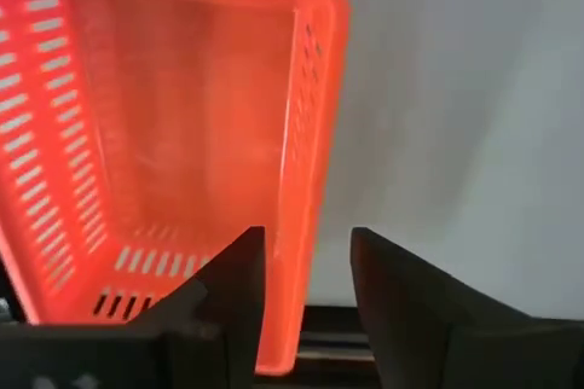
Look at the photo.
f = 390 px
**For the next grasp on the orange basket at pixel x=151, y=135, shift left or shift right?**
left

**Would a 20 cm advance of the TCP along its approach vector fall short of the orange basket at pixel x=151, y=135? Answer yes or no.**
no

